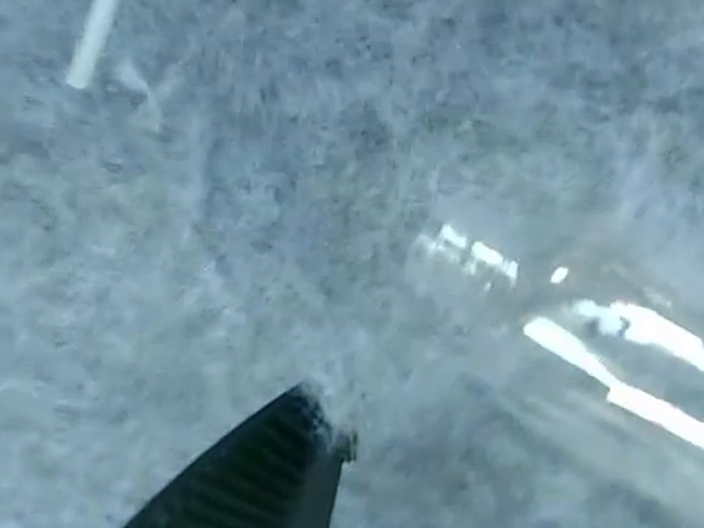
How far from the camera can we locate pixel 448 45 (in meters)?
0.12

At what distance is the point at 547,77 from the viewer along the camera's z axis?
0.393 ft

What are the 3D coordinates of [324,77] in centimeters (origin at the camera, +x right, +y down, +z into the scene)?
(-0.5, -3.6, 12.6)

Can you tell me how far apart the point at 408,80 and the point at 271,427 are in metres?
0.07

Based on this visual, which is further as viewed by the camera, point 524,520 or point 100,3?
point 524,520

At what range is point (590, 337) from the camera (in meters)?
0.14

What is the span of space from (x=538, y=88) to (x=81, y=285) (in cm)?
11.1

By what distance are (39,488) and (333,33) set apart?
5.94 inches

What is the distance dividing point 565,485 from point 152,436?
0.350ft

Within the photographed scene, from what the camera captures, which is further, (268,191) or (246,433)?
(268,191)

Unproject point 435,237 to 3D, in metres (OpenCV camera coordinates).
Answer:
(0.018, -0.005, 0.137)

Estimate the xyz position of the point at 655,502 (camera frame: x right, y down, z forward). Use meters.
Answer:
(0.075, 0.059, 0.157)

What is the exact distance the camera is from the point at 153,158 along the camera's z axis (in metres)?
0.14

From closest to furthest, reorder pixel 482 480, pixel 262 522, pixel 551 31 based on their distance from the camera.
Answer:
pixel 262 522
pixel 551 31
pixel 482 480

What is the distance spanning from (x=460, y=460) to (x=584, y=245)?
64mm

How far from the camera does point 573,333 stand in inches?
5.54

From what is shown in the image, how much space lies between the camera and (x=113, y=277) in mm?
153

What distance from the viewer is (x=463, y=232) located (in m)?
0.14

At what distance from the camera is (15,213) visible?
151mm

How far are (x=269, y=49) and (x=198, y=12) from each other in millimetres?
15

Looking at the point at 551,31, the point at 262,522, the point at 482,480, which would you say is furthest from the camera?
the point at 482,480

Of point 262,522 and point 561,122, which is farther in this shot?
point 561,122

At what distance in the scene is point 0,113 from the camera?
0.14 metres
